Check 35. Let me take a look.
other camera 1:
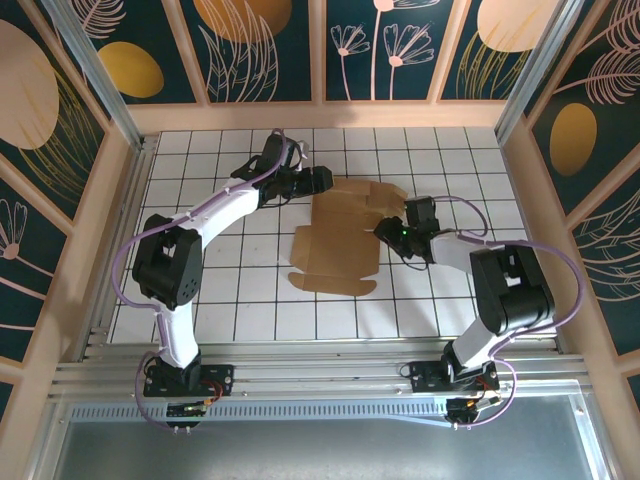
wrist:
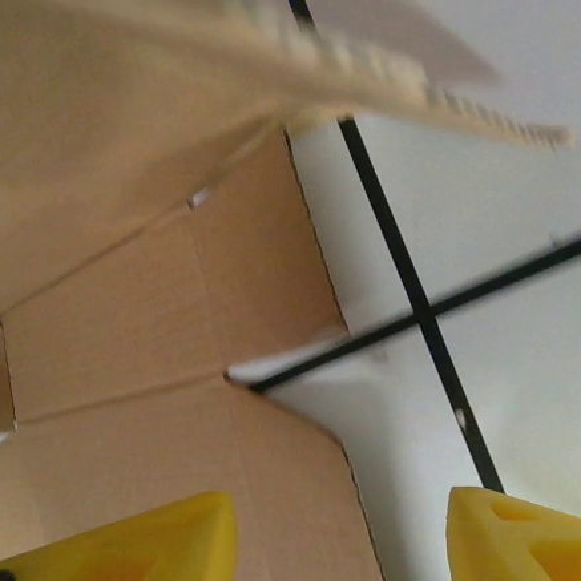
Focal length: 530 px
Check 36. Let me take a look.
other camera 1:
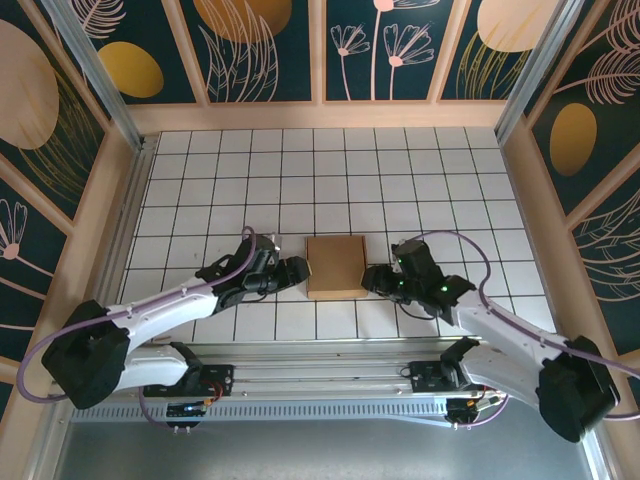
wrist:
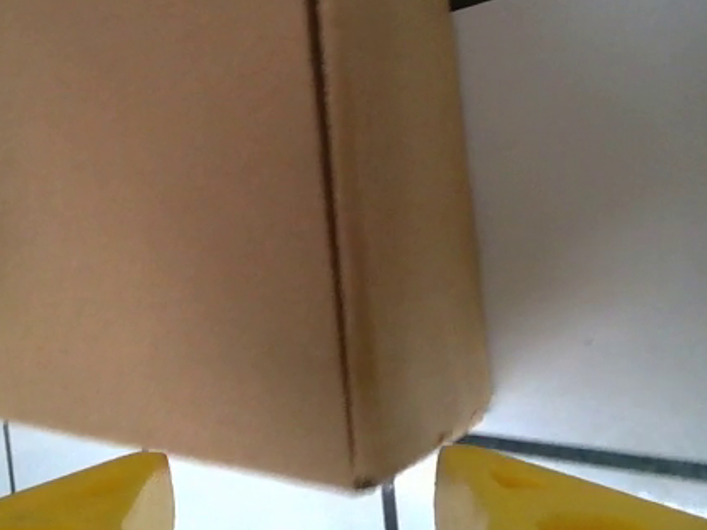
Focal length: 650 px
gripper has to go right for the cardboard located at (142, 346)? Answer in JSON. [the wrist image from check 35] {"result": false}
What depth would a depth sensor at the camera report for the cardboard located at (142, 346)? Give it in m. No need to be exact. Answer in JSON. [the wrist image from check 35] {"result_m": 0.17}
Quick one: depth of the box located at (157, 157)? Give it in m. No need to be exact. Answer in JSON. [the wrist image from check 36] {"result_m": 0.14}
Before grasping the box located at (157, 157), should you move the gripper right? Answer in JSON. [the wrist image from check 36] {"result": false}
